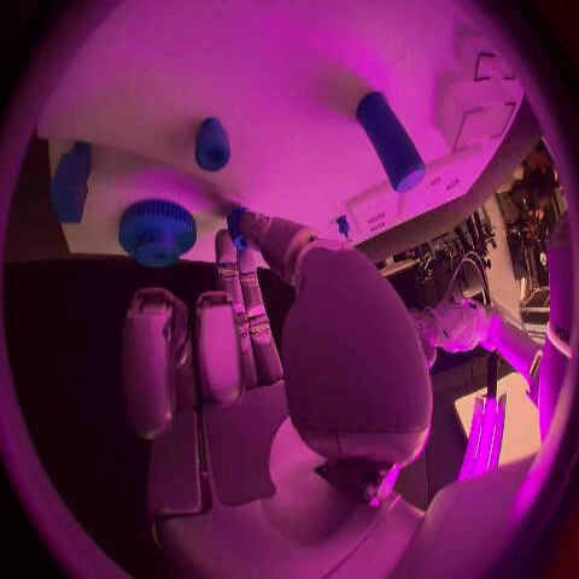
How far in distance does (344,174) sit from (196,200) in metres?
0.107

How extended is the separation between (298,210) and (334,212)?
4.9cm

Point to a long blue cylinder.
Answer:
(389,139)

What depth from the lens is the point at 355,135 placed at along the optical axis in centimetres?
6.9

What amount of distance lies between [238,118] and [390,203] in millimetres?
183

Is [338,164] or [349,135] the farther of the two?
[338,164]

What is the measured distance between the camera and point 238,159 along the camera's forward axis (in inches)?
2.83

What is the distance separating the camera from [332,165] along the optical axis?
0.094 meters

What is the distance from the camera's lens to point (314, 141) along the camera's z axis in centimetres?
7.1

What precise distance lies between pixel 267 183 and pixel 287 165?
2.0cm

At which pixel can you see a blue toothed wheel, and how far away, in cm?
(157, 230), 8.8 cm

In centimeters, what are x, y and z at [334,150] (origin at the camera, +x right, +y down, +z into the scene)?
(2.9, -6.5, 8.0)

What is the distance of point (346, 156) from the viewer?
0.086 m

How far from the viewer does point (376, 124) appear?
0.050 metres

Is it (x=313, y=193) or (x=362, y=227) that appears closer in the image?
(x=313, y=193)

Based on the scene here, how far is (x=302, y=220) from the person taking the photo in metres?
0.165

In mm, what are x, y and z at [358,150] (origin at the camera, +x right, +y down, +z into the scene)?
(46, -70, 82)

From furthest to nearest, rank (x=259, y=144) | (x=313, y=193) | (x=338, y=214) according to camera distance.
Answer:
(x=338, y=214) > (x=313, y=193) > (x=259, y=144)

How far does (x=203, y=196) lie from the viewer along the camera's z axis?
8.9 centimetres
